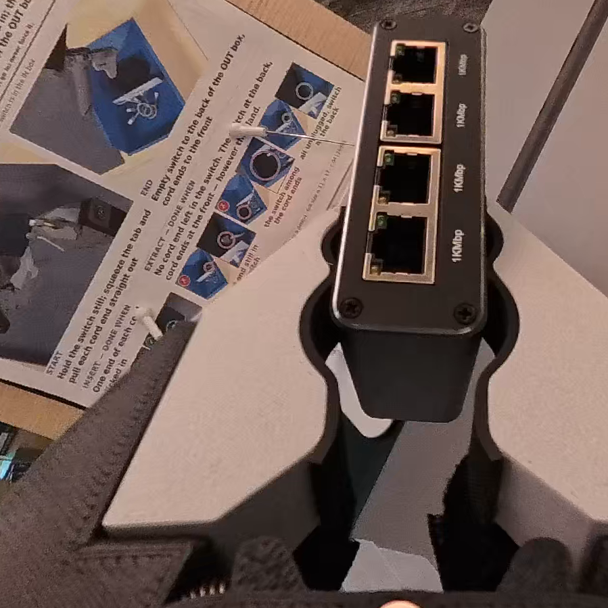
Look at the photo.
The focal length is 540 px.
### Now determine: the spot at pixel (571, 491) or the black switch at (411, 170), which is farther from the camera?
black switch at (411, 170)

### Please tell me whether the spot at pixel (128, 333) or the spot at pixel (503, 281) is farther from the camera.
spot at pixel (128, 333)

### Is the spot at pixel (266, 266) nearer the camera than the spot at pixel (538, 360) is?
No.

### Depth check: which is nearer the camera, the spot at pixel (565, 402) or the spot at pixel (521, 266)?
spot at pixel (565, 402)

